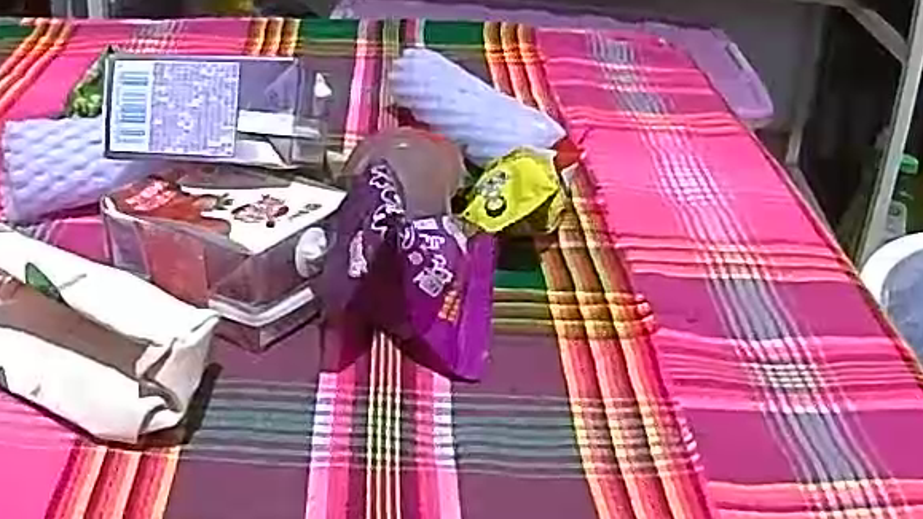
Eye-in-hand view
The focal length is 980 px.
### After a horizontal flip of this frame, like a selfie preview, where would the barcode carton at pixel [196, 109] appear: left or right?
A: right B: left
A

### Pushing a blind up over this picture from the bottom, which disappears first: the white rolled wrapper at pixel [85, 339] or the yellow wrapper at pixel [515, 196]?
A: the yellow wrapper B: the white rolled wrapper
B

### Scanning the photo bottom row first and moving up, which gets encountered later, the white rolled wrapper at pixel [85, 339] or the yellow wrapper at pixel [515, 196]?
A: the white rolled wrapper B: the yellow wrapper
B

